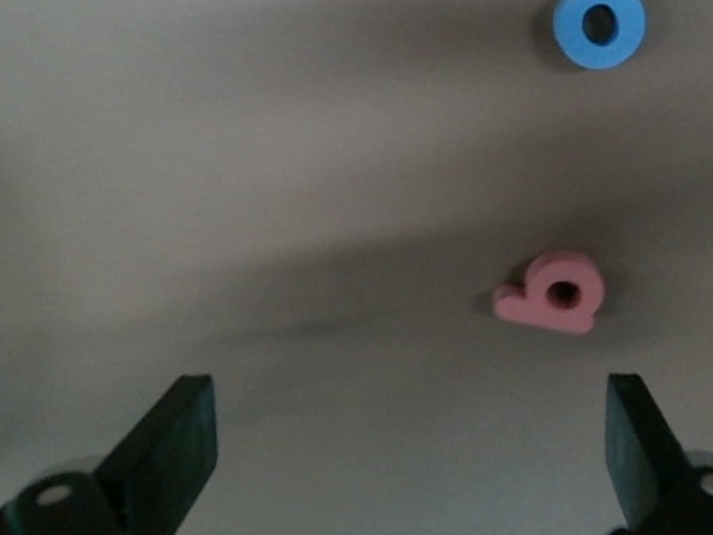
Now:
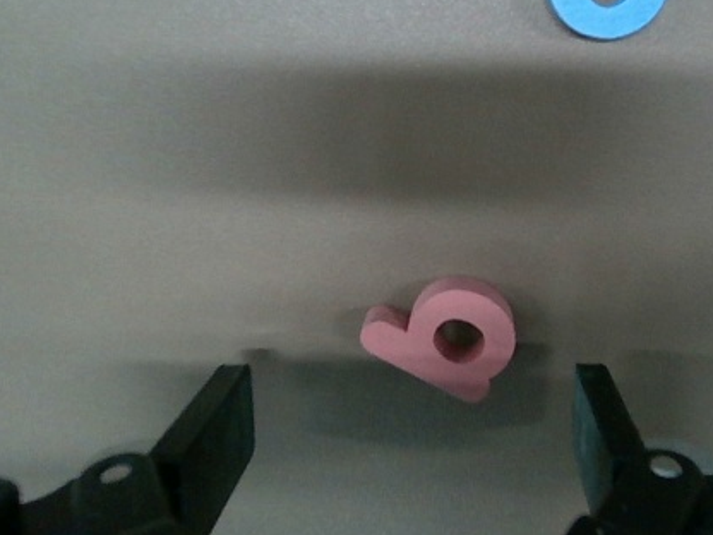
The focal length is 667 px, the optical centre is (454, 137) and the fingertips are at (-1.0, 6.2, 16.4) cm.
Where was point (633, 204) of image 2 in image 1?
[662, 168]
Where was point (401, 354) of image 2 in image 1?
[526, 315]
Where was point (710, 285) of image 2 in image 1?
out of view
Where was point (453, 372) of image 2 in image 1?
[565, 317]
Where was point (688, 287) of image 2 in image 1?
out of view
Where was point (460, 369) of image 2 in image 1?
[569, 313]
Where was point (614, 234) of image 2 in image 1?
[654, 191]
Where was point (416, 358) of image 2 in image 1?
[537, 315]
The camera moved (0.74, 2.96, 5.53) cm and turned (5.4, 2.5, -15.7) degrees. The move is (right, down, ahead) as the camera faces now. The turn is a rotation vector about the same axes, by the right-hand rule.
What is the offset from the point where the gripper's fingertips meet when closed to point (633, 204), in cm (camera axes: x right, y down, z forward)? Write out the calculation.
Match in image 1: (662, 168)
Lens distortion: small
With the camera's turn undone = (662, 168) rotated by (-5.4, -2.5, 15.7) degrees = (609, 281)
Disparity in y = 281 - 204 = 77 px
Pixels from centre = 281 - 137 = 144 px
Depth = (focal length * move down - pixels from centre * move ahead) / disparity = (667 * 2.96 - 144 * 5.53) / 77 = (1974.32 - 796.32) / 77 = 1178 / 77 = 15.3 cm
Right of the camera = (x - centre x) * depth / focal length = (633 - 454) * 15.3 / 667 = 4.1 cm
Down from the camera = (y - centre y) * depth / focal length = (204 - 137) * 15.3 / 667 = 1.5 cm
Offset = (right, down, depth) - fingertips = (4.1, 1.5, 15.3) - (-1.0, 6.2, 16.4) = (5.1, -4.7, -1.1) cm
Would closing now pinch that exact spot? no
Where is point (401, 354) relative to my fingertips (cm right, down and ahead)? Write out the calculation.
Match in image 1: (526, 315)
Lens distortion: small
With the camera's turn undone = (526, 315) rotated by (-5.4, -2.5, 15.7) degrees = (438, 392)
Disparity in y = 392 - 354 = 38 px
Pixels from centre = 392 - 137 = 255 px
Depth = (focal length * move down - pixels from centre * move ahead) / disparity = (667 * 2.96 - 255 * 5.53) / 38 = (1974.32 - 1410.15) / 38 = 564.17 / 38 = 14.8 cm
Right of the camera = (x - centre x) * depth / focal length = (401 - 454) * 14.8 / 667 = -1.2 cm
Down from the camera = (y - centre y) * depth / focal length = (354 - 137) * 14.8 / 667 = 4.8 cm
Offset = (right, down, depth) - fingertips = (-1.2, 4.8, 14.8) - (-1.0, 6.2, 16.4) = (-0.2, -1.4, -1.6) cm
Would closing now pinch that exact spot? maybe
